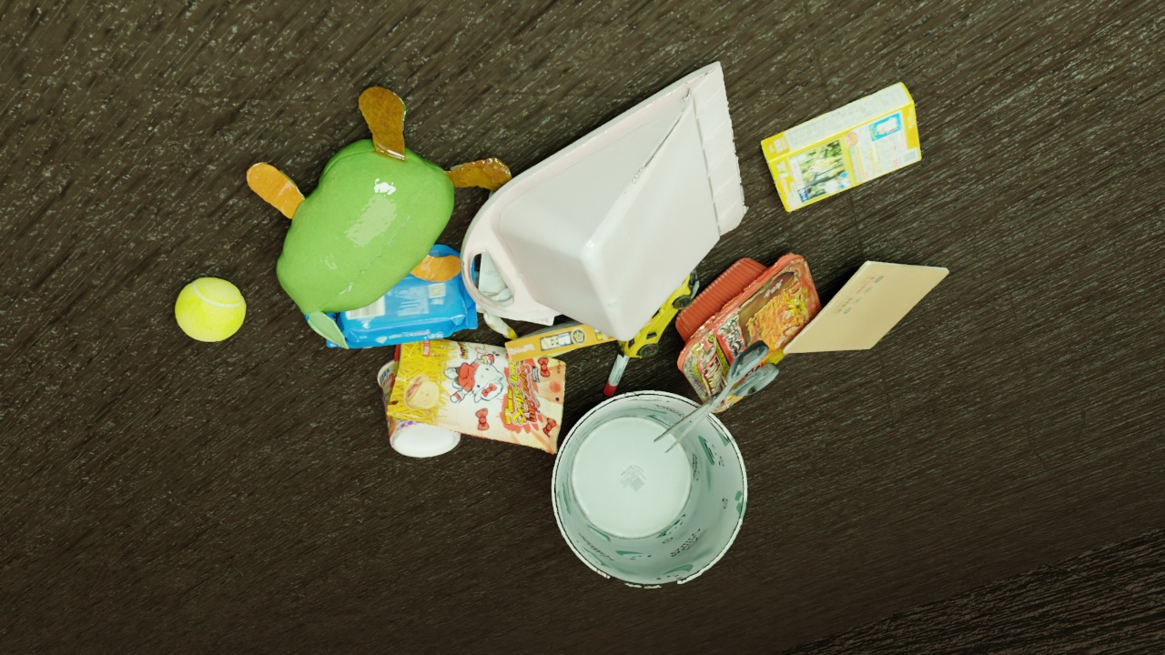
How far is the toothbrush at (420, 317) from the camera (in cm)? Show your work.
Edges: (346, 319), (474, 301)
Actual span parallel to the image plane ≈ 13.9 cm
Span in the image = √((474 − 346)² + (319 − 301)²) = 129 px
Focal length ≈ 840 px
Distance = focal length × actual span ÷ span in the image = 840 × 13.9 ÷ 129 = 90.5 cm
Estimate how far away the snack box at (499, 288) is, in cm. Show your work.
Edges: (475, 248), (553, 323)
Actual span parallel to the image plane ≈ 11.1 cm
Span in the image = √((553 − 475)² + (323 − 248)²) = 108 px
Distance = focal length × actual span ÷ span in the image = 840 × 11.1 ÷ 108 = 86.3 cm
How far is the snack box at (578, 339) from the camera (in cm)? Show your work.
Edges: (506, 353), (656, 338)
Actual span parallel to the image plane ≈ 16.6 cm
Span in the image = √((656 − 506)² + (353 − 338)²) = 151 px
Distance = focal length × actual span ÷ span in the image = 840 × 16.6 ÷ 151 = 92.3 cm
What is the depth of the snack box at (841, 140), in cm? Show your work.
Edges: (771, 176), (916, 117)
Actual span parallel to the image plane ≈ 15.3 cm
Span in the image = √((916 − 771)² + (176 − 117)²) = 157 px
Distance = focal length × actual span ÷ span in the image = 840 × 15.3 ÷ 157 = 81.9 cm
